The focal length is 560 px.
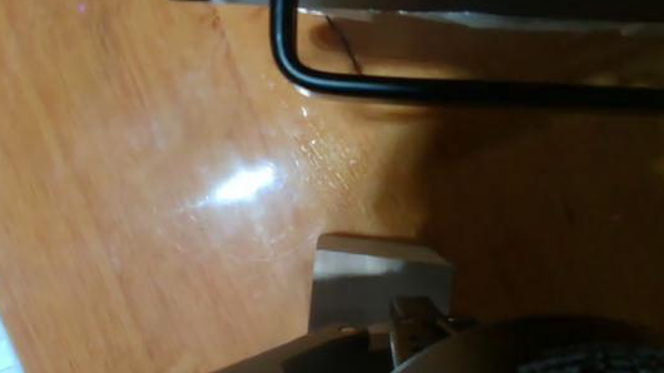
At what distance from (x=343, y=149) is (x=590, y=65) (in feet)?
0.44

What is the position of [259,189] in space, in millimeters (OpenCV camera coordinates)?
(-38, 2, 296)

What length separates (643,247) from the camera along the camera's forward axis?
11.75 inches

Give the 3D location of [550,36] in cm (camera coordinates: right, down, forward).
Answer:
(11.3, -7.7, 29.7)

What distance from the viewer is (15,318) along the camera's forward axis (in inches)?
11.66

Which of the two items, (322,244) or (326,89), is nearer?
(326,89)

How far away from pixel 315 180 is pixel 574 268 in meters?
0.14

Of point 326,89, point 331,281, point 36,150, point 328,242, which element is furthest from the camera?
point 36,150

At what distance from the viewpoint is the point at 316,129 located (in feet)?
0.97

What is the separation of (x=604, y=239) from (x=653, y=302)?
0.134 ft

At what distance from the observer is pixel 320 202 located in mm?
296

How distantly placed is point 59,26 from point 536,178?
0.857ft

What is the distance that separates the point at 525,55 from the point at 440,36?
4.5 centimetres

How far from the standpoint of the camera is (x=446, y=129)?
29.6cm

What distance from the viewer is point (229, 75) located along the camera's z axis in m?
0.29

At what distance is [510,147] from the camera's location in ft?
0.97

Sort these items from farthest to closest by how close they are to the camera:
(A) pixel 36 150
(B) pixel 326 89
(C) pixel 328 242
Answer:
1. (A) pixel 36 150
2. (C) pixel 328 242
3. (B) pixel 326 89

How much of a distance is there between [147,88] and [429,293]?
6.96 inches

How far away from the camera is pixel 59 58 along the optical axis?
0.964ft

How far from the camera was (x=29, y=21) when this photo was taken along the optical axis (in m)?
0.29

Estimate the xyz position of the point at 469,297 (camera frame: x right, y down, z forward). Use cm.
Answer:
(7.1, 5.8, 29.8)

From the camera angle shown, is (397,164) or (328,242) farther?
(397,164)
